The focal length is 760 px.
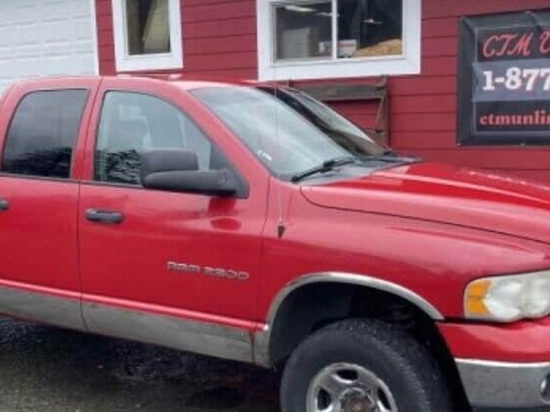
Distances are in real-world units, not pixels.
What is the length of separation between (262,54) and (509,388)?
18.7 ft

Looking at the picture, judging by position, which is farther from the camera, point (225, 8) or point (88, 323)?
point (225, 8)

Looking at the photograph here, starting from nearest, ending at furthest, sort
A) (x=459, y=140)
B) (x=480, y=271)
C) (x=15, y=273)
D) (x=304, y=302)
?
(x=480, y=271) → (x=304, y=302) → (x=15, y=273) → (x=459, y=140)

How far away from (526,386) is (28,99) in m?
3.30

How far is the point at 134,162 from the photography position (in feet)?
13.8

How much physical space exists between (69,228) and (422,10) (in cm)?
435

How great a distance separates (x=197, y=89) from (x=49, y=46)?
6.62m

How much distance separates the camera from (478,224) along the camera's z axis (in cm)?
326

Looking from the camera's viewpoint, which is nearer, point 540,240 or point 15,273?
point 540,240

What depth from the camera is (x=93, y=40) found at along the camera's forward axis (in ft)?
31.4

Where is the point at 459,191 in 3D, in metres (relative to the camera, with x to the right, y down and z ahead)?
(0.88, -0.07, 3.64)

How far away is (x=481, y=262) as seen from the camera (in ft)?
10.3

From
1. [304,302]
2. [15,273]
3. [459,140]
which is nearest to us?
[304,302]

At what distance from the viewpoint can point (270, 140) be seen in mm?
4003

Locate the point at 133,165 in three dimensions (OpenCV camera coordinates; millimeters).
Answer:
(-785, -223, 4184)

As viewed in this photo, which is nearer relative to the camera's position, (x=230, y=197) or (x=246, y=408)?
(x=230, y=197)

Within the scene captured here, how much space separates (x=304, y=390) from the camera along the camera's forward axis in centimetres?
357

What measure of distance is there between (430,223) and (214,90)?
1573mm

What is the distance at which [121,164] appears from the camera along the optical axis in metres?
4.21

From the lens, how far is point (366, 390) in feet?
11.3

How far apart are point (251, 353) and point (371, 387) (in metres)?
0.64

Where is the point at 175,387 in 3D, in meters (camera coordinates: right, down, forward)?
(-0.65, 1.19, 4.90)

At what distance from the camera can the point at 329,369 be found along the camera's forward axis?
3499 millimetres
